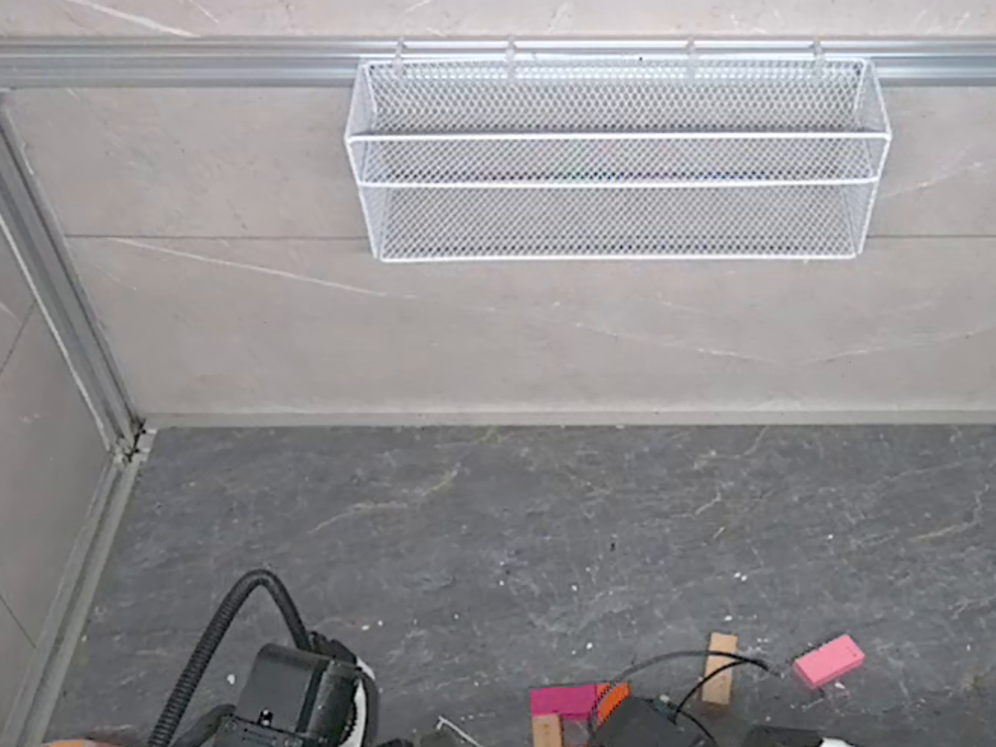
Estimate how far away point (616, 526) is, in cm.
114.1
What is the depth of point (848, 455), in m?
1.206
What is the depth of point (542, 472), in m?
1.187
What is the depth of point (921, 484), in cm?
118.3
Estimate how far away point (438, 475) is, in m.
1.193
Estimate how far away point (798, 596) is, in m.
1.086
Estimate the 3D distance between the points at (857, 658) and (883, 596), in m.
0.093
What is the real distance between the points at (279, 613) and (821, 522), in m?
0.622
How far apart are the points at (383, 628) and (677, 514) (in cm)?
32.2
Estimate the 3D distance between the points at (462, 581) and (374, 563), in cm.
9.4
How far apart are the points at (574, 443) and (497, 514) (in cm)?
13.0
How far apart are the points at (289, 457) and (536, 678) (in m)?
0.395
